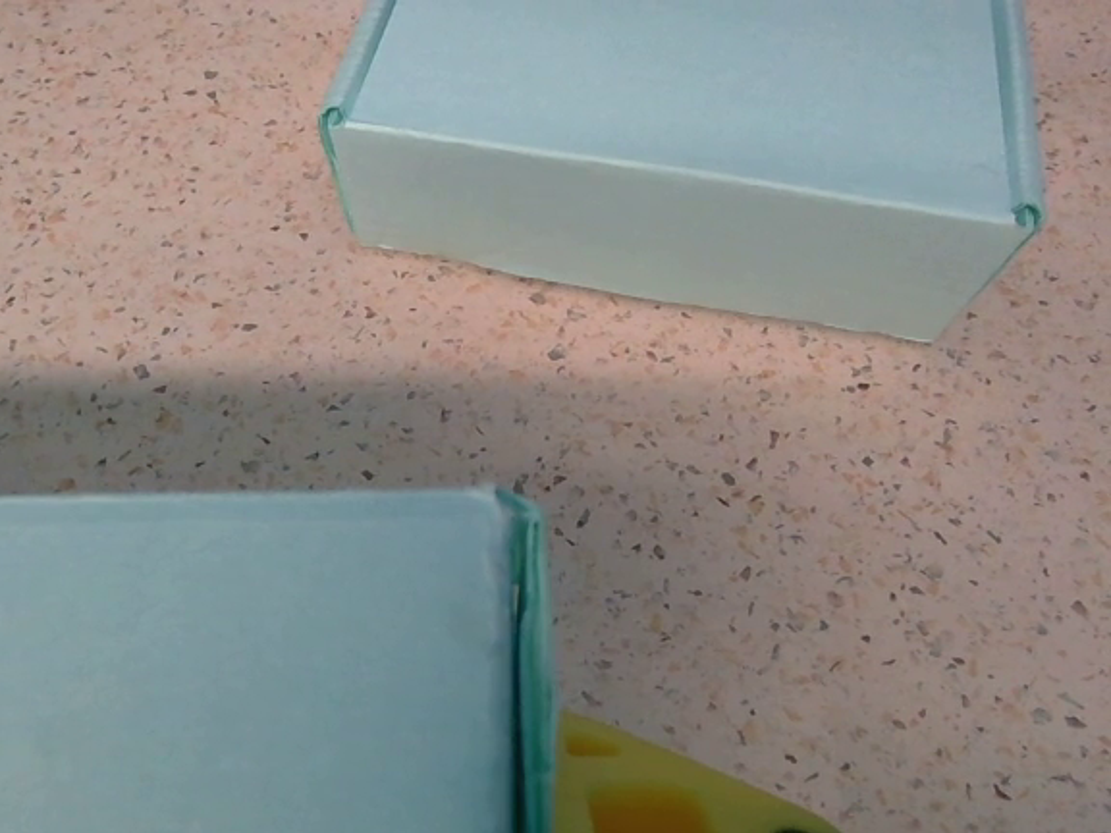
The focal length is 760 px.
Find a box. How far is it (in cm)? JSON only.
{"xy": [687, 135], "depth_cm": 15.9}
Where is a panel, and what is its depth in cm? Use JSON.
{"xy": [186, 695], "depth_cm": 5.1}
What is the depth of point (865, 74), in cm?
16.6
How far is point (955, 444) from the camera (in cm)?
17.6
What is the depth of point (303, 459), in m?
0.176
